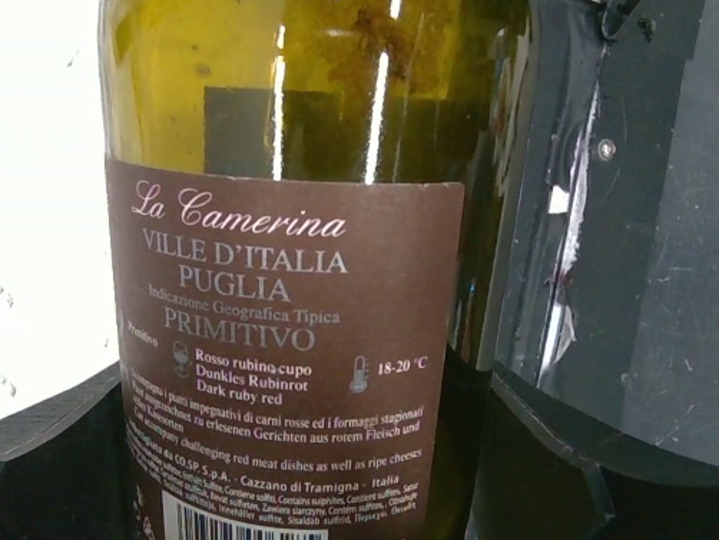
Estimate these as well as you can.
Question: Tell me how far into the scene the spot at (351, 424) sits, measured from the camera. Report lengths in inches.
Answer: 3.1

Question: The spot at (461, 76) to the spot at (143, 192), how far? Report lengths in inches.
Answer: 1.8

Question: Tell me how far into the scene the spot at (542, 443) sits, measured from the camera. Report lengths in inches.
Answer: 3.3

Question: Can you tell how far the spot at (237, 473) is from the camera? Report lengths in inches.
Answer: 3.1

